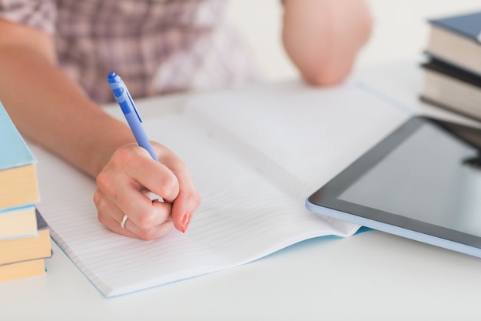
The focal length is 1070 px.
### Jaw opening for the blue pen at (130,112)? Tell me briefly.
Width-wise, the blue pen at (130,112) comes in at 1.2 cm.

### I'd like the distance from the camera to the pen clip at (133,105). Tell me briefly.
The depth of the pen clip at (133,105) is 97.0 cm.

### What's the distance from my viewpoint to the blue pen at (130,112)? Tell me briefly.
The blue pen at (130,112) is at a depth of 96.6 cm.

